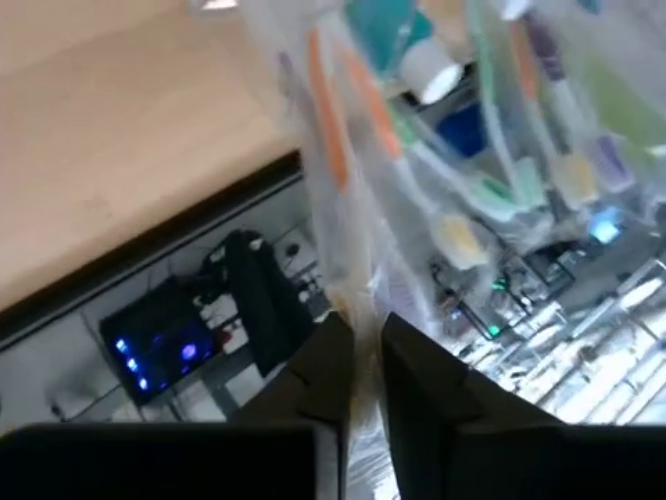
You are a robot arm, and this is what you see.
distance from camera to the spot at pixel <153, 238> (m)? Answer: Approx. 0.328 m.
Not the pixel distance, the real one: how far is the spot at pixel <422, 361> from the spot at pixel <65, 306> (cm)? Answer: Approx. 30.2 cm.
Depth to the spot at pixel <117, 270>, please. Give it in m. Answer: Approx. 0.313 m.
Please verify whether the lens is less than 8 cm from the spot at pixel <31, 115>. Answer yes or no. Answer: No.
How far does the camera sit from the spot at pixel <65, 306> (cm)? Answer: Approx. 30.2 cm.
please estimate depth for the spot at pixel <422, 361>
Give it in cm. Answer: Approx. 7.7 cm.
